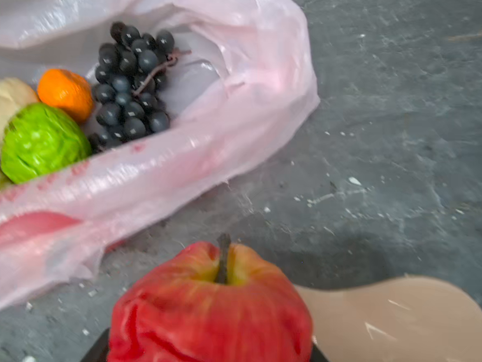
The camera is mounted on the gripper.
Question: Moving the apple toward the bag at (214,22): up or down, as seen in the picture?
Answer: Up

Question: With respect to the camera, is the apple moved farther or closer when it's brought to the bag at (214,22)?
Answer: Farther

